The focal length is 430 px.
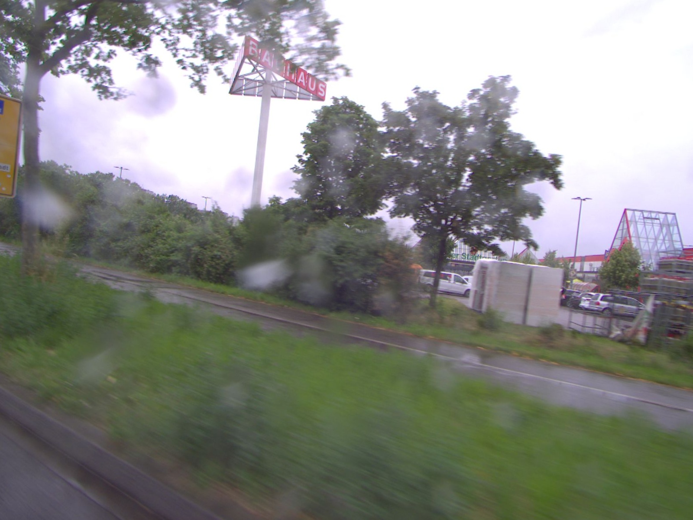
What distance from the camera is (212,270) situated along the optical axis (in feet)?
51.1

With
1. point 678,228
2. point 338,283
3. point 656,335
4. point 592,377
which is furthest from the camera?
point 678,228

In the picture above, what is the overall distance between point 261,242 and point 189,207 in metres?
51.8

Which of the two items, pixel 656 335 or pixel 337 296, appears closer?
pixel 337 296

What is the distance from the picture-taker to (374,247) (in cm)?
1201

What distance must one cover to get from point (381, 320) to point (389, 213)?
29.1ft

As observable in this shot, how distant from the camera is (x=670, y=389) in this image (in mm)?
7307

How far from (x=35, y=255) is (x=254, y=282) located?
812 cm

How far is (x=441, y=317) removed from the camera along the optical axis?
11.4m

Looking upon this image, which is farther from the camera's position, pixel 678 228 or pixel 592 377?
pixel 678 228

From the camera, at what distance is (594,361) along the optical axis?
330 inches

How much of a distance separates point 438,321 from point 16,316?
918 centimetres

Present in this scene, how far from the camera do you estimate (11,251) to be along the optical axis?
571 inches

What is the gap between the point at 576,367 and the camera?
27.1 ft

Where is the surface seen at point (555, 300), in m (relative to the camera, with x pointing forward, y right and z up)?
(17.29, 8.58, -1.60)

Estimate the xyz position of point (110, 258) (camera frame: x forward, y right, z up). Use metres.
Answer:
(20.58, -11.16, 0.04)

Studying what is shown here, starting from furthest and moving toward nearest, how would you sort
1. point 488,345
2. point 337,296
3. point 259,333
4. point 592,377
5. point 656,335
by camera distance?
point 656,335 > point 337,296 > point 488,345 > point 592,377 > point 259,333

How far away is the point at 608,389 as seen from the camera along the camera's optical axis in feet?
21.4

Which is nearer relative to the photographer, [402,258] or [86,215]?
[402,258]

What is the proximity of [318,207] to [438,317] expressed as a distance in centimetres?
1183

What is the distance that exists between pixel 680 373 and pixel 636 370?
98 cm

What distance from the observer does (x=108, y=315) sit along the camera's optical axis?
5825 mm

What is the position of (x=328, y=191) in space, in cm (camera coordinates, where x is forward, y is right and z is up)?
(2447, -104, 374)
